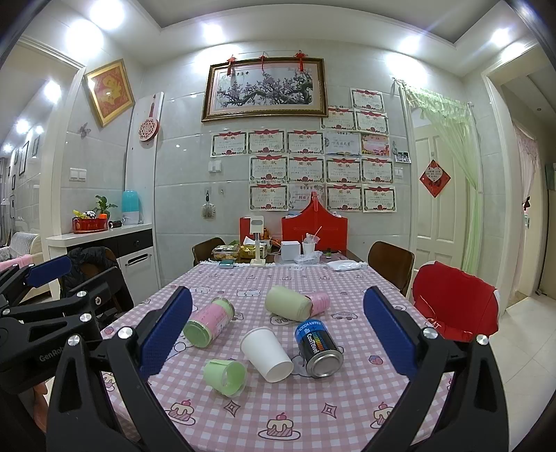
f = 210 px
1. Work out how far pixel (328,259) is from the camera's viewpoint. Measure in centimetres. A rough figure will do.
113 cm
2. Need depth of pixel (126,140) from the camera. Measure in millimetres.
1513 mm
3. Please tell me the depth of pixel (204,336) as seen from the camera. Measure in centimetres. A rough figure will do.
37 cm
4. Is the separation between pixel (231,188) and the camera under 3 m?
yes
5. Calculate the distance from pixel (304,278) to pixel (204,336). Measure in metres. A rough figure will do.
0.53 m
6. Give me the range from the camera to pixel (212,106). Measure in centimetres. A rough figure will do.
147 cm
